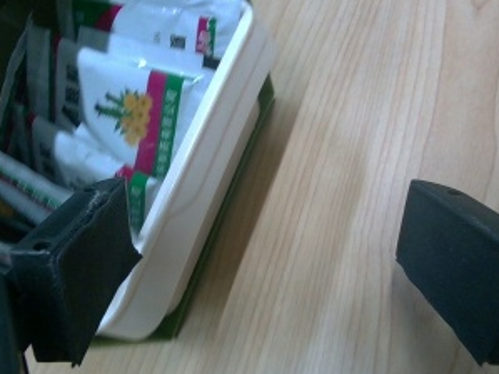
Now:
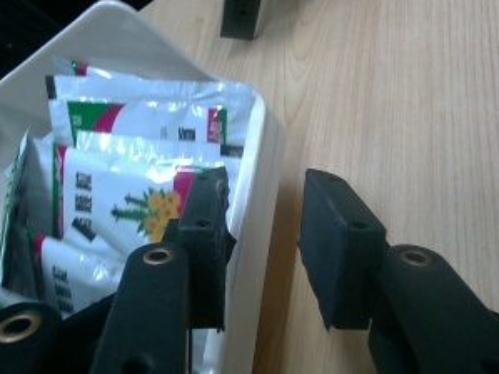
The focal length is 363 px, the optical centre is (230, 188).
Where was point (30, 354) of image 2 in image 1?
on the gripper
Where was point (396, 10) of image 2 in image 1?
out of view
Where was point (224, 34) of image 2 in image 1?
out of view
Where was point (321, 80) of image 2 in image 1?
out of view
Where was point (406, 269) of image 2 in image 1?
on the gripper
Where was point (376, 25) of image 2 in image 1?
out of view
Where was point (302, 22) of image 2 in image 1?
out of view
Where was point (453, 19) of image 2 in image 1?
out of view
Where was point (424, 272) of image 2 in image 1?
on the gripper
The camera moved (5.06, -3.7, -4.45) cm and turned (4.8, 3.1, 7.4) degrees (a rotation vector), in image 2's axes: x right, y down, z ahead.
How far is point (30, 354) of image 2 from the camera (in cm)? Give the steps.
Match in image 1: it moves with the camera, so can't triangulate
Depth by eye ≈ 5.0 cm
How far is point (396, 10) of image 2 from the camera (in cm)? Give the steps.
Match in image 1: out of view, so can't triangulate
Depth by eye ≈ 18.5 cm
